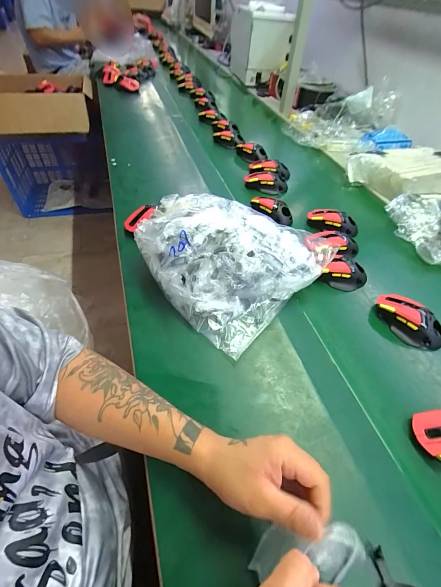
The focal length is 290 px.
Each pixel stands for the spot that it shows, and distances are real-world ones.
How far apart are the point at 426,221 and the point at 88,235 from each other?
1641mm

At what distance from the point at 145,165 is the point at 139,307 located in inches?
29.04

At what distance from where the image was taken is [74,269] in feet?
5.079

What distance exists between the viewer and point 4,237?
1545mm

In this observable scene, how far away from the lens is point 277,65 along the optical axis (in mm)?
1455

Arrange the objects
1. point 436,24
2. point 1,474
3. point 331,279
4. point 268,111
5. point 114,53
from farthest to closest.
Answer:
point 114,53 → point 268,111 → point 436,24 → point 331,279 → point 1,474

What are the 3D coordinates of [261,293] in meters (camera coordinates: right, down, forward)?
(0.071, 0.000, 0.495)

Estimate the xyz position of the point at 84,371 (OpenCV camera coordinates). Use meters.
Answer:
(-0.168, 0.096, 0.358)

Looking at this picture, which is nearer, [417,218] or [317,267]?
[317,267]

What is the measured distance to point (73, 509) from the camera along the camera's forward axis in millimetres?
306

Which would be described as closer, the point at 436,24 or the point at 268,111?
the point at 436,24

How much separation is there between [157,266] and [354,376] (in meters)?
0.362

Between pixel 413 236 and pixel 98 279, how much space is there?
4.400 feet

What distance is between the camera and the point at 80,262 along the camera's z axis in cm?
157.6

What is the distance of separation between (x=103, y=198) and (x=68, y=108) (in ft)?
1.563

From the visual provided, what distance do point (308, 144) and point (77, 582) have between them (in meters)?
1.103

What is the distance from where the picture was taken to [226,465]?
292mm

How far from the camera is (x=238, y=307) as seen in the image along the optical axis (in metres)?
0.494

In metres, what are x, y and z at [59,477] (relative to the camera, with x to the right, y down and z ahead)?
(-0.175, 0.201, 0.315)

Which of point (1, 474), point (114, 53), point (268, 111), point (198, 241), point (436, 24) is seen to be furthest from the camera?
point (114, 53)

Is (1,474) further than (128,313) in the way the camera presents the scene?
No

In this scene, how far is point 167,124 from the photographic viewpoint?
100.0 centimetres

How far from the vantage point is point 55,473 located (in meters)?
0.315
